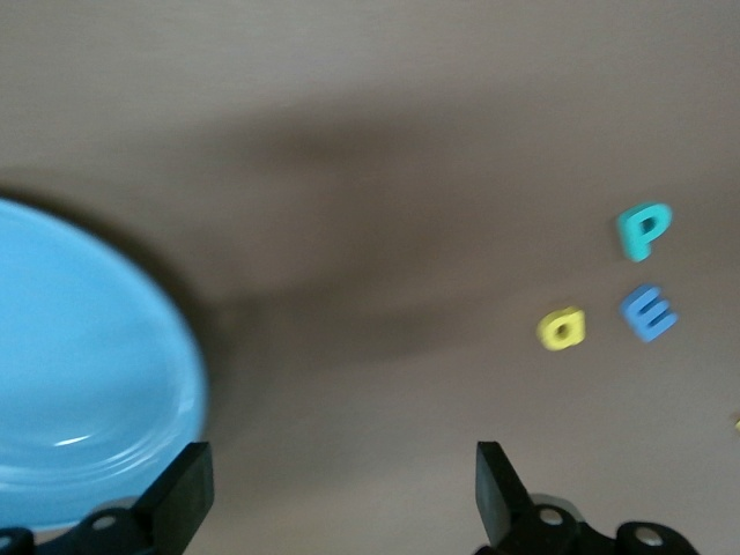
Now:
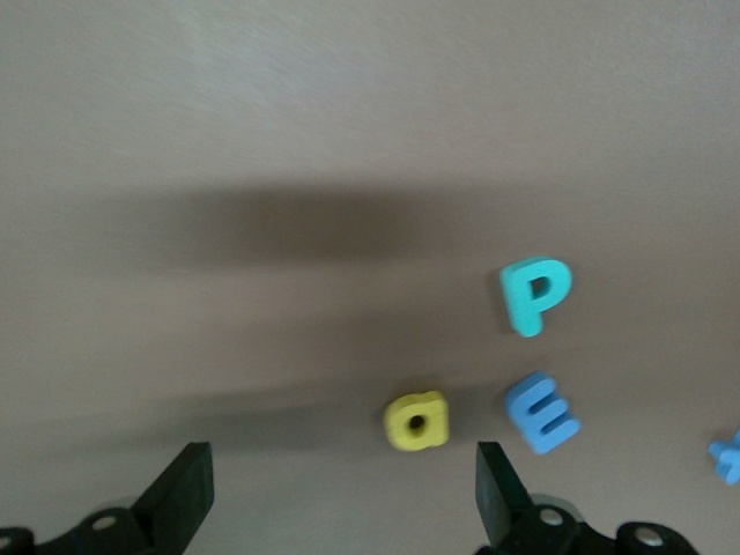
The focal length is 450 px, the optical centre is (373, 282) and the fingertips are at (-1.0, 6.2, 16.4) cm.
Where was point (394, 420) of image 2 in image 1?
[546, 330]
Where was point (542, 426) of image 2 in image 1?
[649, 321]
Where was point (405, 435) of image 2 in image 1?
[553, 339]
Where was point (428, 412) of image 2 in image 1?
[570, 321]
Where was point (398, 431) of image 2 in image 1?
[548, 337]
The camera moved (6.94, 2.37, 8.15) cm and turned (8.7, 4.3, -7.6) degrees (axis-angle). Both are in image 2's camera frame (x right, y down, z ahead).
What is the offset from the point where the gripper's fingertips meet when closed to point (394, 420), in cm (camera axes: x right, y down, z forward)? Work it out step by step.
Same point in image 1: (546, 330)
Lens distortion: small
Without the rotation = (546, 330) rotated by (-8.7, -4.3, 7.6) degrees = (501, 419)
Disparity in x = 501 - 394 = 107 px
Pixels from centre = 501 - 373 = 128 px
Depth = (focal length · move right - pixels from centre · move ahead) / disparity = (450 · 6.94 - 128 · 8.15) / 107 = (3123 - 1043.2) / 107 = 2079.8 / 107 = 19.4 cm
Right of the camera = (x - centre x) · depth / focal length = (394 - 373) · 19.4 / 450 = 0.9 cm
Down from the camera = (y - centre y) · depth / focal length = (420 - 282) · 19.4 / 450 = 5.9 cm
Offset = (right, down, depth) - fingertips = (0.9, 5.9, 19.4) - (-1.0, 6.2, 16.4) = (1.9, -0.3, 3.0) cm
Between the fingers? no
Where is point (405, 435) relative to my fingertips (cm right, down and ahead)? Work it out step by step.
Same point in image 1: (553, 339)
Lens distortion: small
Without the rotation = (553, 339) rotated by (-8.7, -4.3, 7.6) degrees = (507, 429)
Disparity in x = 507 - 405 = 102 px
Pixels from centre = 507 - 373 = 134 px
Depth = (focal length · move right - pixels from centre · move ahead) / disparity = (450 · 6.94 - 134 · 8.15) / 102 = (3123 - 1092.1) / 102 = 2030.9 / 102 = 19.9 cm
Right of the camera = (x - centre x) · depth / focal length = (405 - 373) · 19.9 / 450 = 1.4 cm
Down from the camera = (y - centre y) · depth / focal length = (435 - 282) · 19.9 / 450 = 6.8 cm
Offset = (right, down, depth) - fingertips = (1.4, 6.8, 19.9) - (-1.0, 6.2, 16.4) = (2.4, 0.6, 3.5) cm
Between the fingers? no
